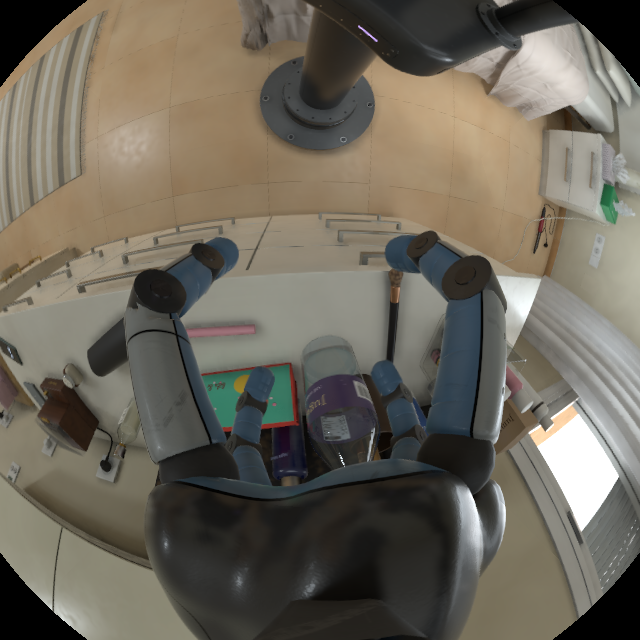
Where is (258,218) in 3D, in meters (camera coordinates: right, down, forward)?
(-0.247, -0.407, 0.875)

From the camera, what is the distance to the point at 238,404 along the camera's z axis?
144 millimetres

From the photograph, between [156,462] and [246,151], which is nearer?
[156,462]

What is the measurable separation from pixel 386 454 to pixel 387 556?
18.60 inches

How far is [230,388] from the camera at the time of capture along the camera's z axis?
1.125ft

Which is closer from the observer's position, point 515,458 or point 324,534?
point 324,534

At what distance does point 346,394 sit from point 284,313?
14.1cm

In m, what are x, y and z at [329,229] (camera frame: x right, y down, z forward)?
(0.027, -0.258, 0.646)

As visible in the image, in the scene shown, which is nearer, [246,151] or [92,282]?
[92,282]

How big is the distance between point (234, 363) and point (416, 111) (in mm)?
1259

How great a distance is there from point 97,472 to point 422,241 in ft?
2.966

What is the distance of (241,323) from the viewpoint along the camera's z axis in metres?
0.328

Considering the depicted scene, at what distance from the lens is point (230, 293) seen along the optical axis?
0.302 meters

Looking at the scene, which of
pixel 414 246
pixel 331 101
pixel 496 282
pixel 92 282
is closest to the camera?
pixel 496 282

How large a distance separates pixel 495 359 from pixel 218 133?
1.154 metres

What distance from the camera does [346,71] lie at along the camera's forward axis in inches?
13.31

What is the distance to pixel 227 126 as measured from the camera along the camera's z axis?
2.357ft

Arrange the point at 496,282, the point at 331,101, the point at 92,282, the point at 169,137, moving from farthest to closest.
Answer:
the point at 169,137, the point at 331,101, the point at 92,282, the point at 496,282

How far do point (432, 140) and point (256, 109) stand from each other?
819 mm

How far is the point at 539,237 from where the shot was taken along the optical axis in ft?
3.674

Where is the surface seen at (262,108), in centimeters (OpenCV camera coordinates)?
(-23.0, -84.7, 66.9)

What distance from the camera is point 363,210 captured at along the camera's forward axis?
1.007m

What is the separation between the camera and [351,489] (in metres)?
0.026
